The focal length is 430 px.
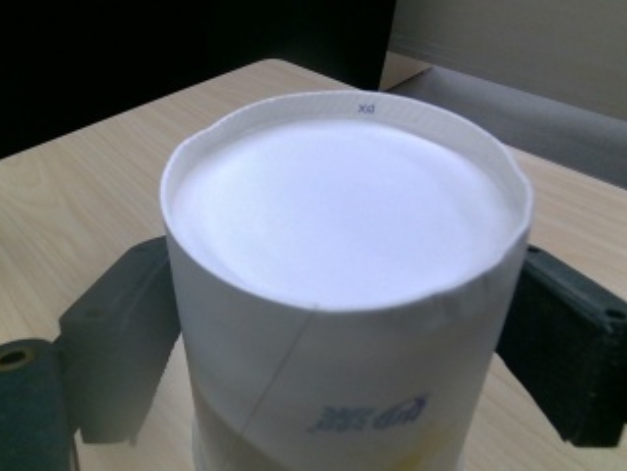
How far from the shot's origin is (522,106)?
1497 mm

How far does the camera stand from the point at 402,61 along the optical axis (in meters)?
1.772

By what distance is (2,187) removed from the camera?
37.6cm

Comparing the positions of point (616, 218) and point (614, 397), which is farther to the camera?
point (616, 218)

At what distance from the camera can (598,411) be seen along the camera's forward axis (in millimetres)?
70

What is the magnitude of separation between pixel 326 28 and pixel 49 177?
0.945 metres

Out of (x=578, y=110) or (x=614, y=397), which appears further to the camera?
(x=578, y=110)

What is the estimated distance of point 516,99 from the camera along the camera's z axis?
1499 millimetres

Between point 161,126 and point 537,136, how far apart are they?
4.676 ft

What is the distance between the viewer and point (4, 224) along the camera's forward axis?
33.8cm

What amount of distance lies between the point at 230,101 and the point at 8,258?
287mm

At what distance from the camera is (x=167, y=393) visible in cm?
23.1

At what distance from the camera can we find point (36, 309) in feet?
0.906

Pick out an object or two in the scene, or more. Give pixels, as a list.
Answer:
- cup (347,224)

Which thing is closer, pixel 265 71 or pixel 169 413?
pixel 169 413

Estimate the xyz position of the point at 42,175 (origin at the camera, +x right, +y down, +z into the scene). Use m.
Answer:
(-0.257, -0.057, 0.388)

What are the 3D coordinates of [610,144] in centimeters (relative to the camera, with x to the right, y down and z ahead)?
(91.5, -28.2, 135.6)

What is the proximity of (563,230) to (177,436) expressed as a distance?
0.302 meters
